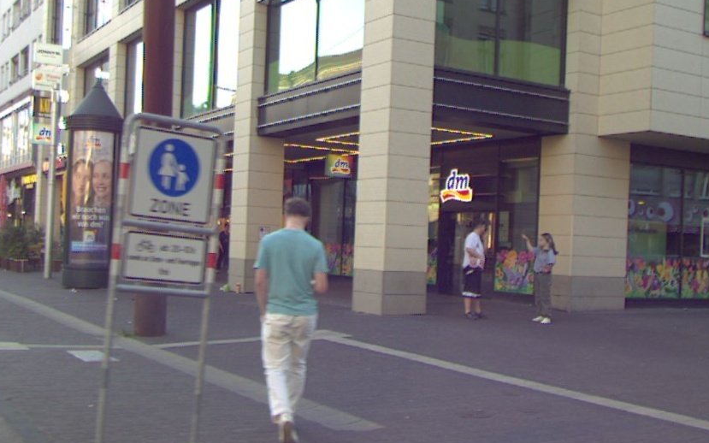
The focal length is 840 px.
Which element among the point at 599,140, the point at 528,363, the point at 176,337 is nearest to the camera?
the point at 528,363

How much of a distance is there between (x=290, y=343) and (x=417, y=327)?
796 centimetres

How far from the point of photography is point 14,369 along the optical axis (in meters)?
8.59

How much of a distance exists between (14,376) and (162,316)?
6.45 meters

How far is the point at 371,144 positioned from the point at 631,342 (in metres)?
5.74

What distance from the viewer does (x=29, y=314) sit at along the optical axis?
14472 mm

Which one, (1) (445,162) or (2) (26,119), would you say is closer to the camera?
(1) (445,162)

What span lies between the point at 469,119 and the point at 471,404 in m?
10.3

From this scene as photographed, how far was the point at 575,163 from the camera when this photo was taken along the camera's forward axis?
18.9m

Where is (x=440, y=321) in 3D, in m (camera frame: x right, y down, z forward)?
(1.48, 1.69, 15.01)

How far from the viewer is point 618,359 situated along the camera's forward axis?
11.4 meters

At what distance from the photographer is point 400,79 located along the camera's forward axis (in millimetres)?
16207

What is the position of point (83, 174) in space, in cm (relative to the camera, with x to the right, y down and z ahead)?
(-715, -119, 2159)

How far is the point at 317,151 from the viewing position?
26.0 meters

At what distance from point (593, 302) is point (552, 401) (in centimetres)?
1121

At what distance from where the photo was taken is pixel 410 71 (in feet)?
53.7

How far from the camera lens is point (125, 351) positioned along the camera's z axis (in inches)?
421

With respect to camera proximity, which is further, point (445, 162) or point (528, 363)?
point (445, 162)

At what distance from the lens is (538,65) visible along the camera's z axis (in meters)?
20.7

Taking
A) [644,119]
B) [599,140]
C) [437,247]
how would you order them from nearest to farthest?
[644,119], [599,140], [437,247]

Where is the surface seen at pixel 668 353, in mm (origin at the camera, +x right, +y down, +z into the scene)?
(4711, 1928, 13232)

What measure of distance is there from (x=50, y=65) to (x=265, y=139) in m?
21.1

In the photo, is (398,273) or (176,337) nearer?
(176,337)
